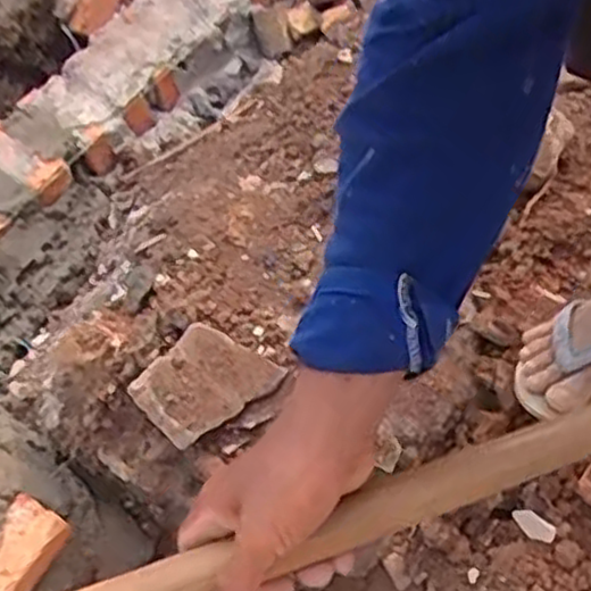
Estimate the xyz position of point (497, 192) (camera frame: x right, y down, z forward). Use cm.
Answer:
(10.8, -5.5, 43.7)

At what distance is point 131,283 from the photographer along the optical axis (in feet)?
3.195

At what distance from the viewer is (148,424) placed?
90.4cm

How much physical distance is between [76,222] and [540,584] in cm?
87.1

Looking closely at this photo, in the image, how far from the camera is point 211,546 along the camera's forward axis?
1.593ft

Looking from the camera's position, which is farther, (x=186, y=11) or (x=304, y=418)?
(x=186, y=11)

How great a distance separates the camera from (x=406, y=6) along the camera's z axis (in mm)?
413

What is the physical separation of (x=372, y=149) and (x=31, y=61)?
1201 millimetres

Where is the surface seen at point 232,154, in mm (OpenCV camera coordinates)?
(-86, -192, 1135)

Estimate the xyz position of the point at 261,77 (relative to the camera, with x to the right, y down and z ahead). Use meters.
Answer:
(-0.057, -0.371, 1.431)

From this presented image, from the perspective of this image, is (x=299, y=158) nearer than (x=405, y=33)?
No

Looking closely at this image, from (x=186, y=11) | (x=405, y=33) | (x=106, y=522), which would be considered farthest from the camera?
(x=186, y=11)

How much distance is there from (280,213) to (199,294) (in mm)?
157

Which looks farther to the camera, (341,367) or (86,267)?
(86,267)

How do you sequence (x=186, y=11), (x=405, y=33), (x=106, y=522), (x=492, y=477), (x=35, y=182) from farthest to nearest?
(x=186, y=11) > (x=35, y=182) > (x=106, y=522) > (x=492, y=477) > (x=405, y=33)

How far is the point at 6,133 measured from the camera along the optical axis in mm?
1341

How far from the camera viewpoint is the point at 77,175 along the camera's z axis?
1312 mm

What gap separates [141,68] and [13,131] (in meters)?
0.230

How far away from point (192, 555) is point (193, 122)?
1038mm

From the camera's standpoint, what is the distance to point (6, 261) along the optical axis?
125.3 centimetres

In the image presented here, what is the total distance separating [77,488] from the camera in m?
1.039

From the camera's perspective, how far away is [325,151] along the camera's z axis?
3.337 ft

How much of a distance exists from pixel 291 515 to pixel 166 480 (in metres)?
0.515
